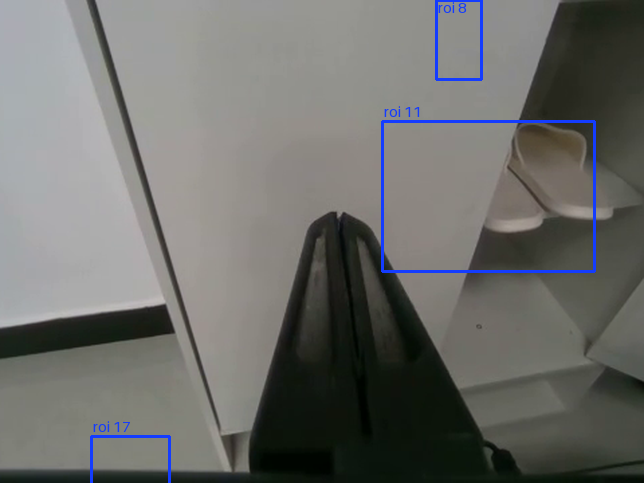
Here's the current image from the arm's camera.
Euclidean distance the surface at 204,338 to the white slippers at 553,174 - 0.397 meters
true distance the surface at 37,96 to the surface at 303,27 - 0.403 meters
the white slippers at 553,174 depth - 0.483 meters
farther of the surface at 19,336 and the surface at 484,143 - The surface at 19,336
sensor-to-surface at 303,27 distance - 0.214 meters
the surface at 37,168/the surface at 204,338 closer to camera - The surface at 204,338
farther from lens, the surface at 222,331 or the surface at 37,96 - The surface at 37,96
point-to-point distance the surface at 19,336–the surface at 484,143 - 0.729 meters
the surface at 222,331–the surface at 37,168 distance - 0.360 meters
